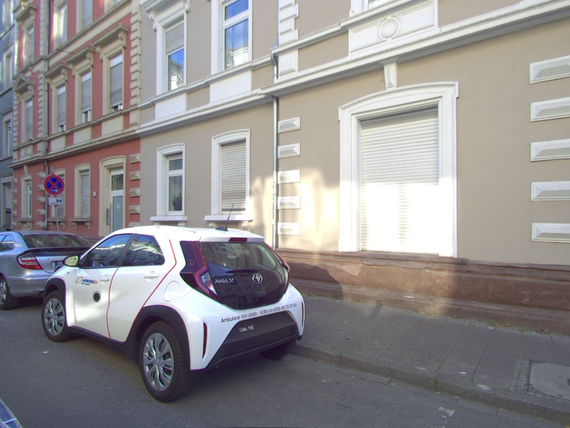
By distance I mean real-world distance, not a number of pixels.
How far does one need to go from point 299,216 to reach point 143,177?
19.8 ft

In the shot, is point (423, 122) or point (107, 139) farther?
point (107, 139)

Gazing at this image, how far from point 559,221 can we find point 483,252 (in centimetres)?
97

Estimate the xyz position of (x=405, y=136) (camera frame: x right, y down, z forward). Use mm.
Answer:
(2100, -1321, 6369)

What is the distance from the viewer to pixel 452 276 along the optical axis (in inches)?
217

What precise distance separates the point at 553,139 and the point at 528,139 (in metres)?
0.27

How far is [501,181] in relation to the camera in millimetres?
5305

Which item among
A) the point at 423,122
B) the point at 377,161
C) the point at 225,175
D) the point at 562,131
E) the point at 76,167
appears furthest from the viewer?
the point at 76,167

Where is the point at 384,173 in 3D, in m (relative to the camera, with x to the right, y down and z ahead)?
(1.80, -0.72, 6.60)

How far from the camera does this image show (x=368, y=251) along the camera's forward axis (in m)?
6.72

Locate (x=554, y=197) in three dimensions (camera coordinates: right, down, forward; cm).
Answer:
(358, -21, 497)

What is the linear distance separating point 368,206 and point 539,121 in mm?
2775

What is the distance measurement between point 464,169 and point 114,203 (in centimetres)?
1112

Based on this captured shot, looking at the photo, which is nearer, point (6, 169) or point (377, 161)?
point (377, 161)

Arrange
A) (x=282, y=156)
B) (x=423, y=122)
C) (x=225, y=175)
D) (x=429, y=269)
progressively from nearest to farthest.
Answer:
1. (x=429, y=269)
2. (x=423, y=122)
3. (x=282, y=156)
4. (x=225, y=175)

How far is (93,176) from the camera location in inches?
502

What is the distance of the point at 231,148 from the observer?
8.97 meters

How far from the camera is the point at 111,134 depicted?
11900 mm

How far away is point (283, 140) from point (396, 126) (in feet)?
7.50

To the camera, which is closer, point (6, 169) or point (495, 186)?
point (495, 186)

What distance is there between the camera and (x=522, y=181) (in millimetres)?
5178

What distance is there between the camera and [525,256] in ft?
16.8

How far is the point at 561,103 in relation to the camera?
4.91 m
